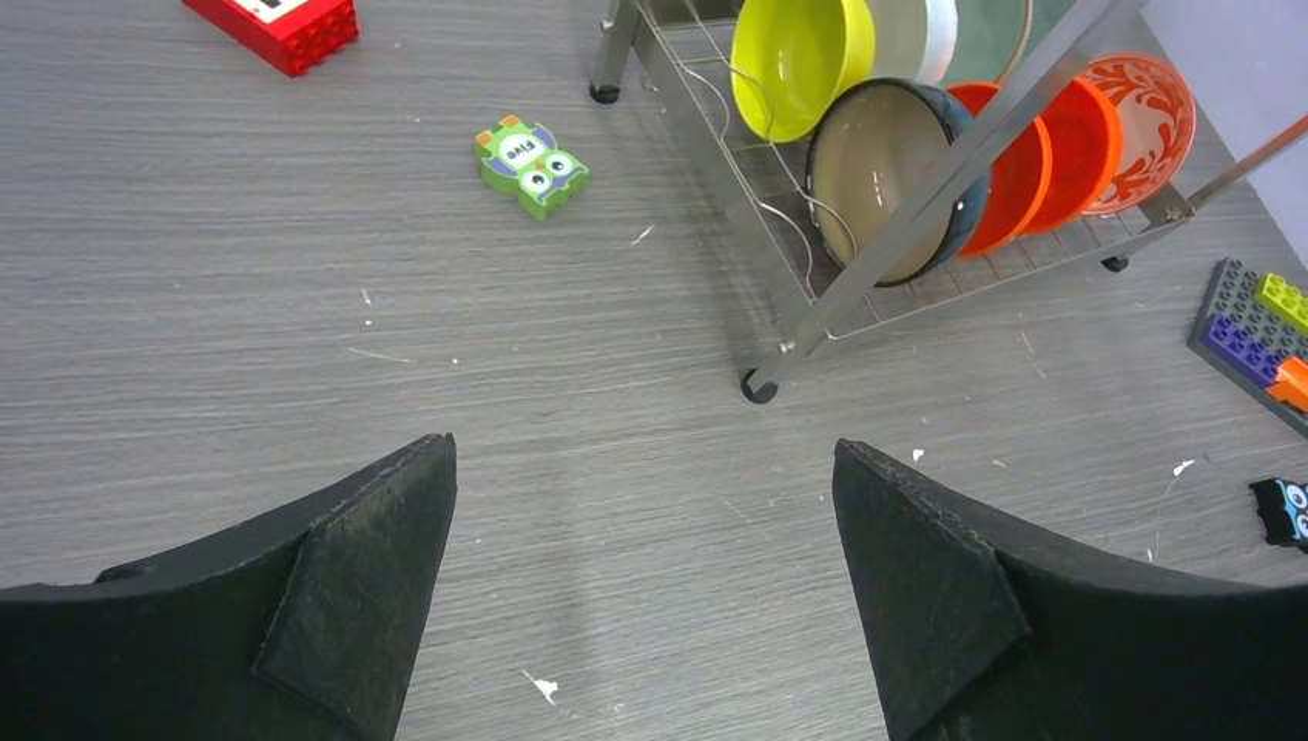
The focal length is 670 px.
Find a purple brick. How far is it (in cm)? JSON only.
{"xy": [1228, 340], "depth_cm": 54.7}
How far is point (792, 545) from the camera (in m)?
0.401
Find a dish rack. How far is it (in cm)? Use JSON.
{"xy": [838, 312], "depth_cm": 34.8}
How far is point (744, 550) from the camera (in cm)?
39.2
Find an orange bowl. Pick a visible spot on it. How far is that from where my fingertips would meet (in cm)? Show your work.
Where the fingertips would meet: at (642, 454), depth ≈ 14.9 cm
Orange bowl: at (1146, 88), depth ≈ 47.1 cm
Forward = object depth - fingertip depth = 47.1 - 14.9 = 32.2 cm
Right of the fingertips ≈ 35.6 cm
Down from the fingertips ≈ -22.2 cm
Distance = √(forward² + right² + down²) = √(32.2² + 35.6² + (-22.2)²) = 52.9 cm
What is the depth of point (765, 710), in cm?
35.8
